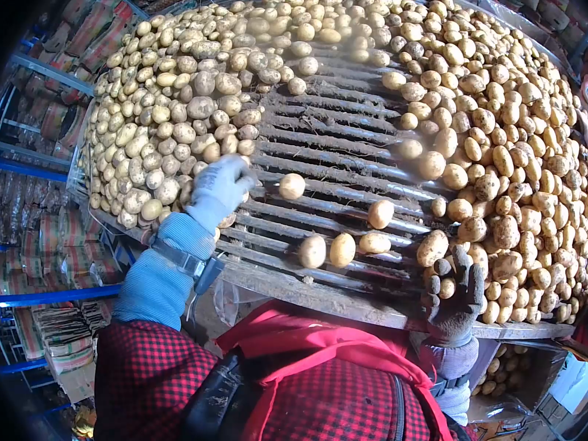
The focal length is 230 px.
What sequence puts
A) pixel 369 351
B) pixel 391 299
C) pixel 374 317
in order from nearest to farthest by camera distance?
pixel 369 351 → pixel 374 317 → pixel 391 299

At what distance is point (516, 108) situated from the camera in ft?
0.751

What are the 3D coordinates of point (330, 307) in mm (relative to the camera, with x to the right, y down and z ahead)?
(56, 138, 338)

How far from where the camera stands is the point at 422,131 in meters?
0.364

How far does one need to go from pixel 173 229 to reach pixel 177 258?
1.66 inches

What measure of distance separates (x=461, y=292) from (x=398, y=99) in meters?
0.406

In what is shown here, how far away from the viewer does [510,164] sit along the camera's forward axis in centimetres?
25.4

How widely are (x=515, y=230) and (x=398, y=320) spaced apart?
0.882 ft

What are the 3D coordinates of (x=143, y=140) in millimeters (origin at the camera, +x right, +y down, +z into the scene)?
(-339, -178, 398)

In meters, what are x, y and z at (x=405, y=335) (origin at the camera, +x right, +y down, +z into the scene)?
(0.307, 0.323, 0.515)

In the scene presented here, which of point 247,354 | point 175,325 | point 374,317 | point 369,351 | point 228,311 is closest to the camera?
point 369,351

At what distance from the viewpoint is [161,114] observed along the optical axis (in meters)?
0.374

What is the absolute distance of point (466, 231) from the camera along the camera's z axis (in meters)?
0.294

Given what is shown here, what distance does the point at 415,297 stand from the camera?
343 millimetres

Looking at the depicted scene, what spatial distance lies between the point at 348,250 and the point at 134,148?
1.614 feet

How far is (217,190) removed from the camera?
0.338 metres

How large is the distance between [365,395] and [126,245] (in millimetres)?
2261

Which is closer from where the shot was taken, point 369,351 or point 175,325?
point 369,351

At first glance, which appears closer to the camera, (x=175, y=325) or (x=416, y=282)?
(x=175, y=325)

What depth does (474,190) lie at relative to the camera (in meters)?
0.311

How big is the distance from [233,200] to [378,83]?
385mm

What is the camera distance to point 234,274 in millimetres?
373

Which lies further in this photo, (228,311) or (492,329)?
(228,311)
